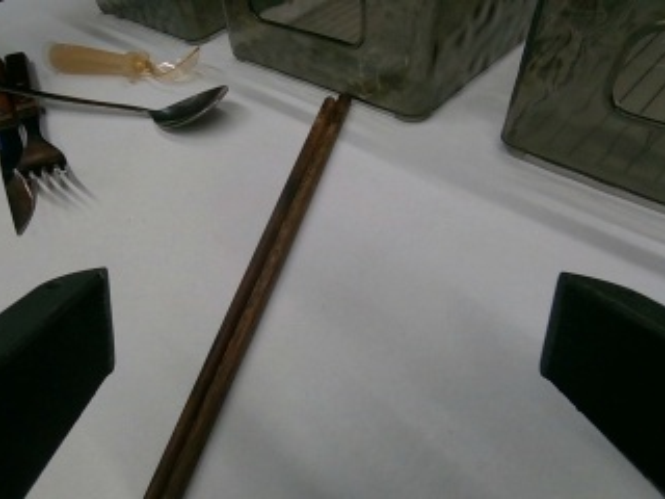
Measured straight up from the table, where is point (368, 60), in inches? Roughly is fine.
It's 1 inch up.
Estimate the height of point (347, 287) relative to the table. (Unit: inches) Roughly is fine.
It's 0 inches up.
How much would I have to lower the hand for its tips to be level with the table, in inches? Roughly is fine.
I'd estimate 2 inches.
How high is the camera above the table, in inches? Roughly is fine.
The camera is at 5 inches.
